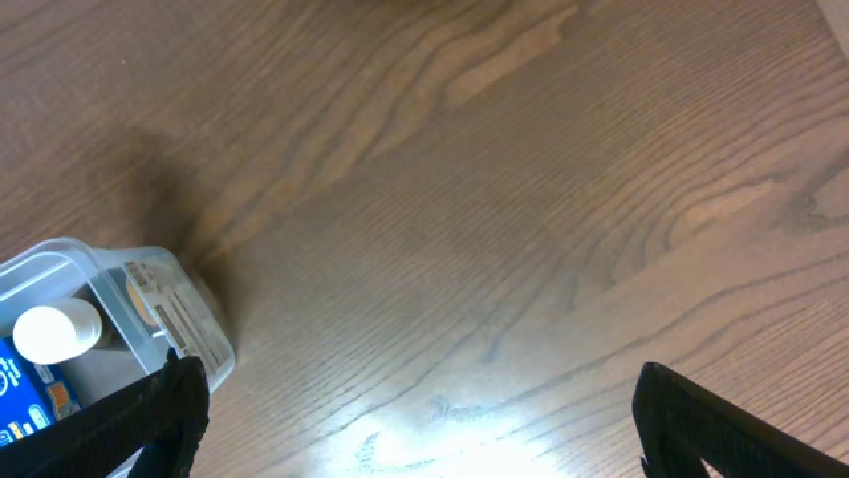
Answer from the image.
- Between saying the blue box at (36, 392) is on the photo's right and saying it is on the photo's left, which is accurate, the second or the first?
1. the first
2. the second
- 2.
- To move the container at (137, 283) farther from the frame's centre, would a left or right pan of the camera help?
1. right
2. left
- 1.
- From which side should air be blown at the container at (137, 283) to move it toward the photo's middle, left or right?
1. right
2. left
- 2.
